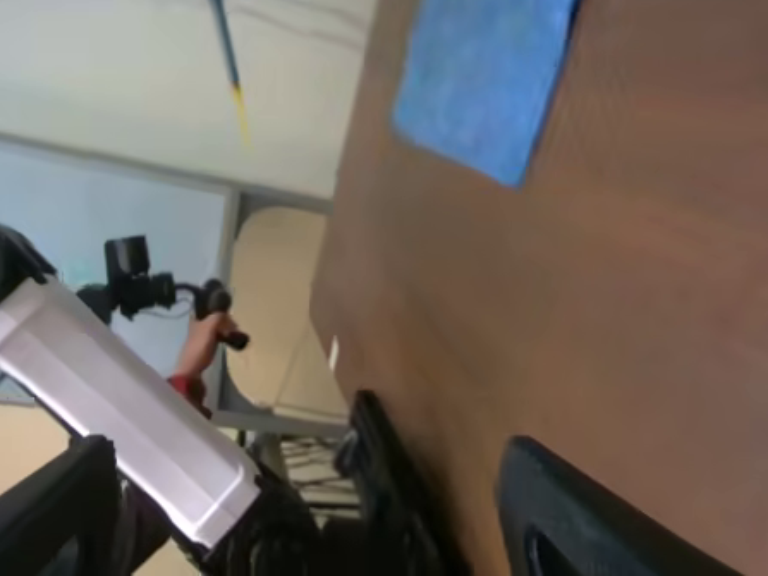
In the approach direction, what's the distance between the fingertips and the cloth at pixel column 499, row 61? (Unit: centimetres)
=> 40.2 centimeters.
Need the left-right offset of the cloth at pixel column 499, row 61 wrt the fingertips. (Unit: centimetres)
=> Right: 14.5 centimeters.
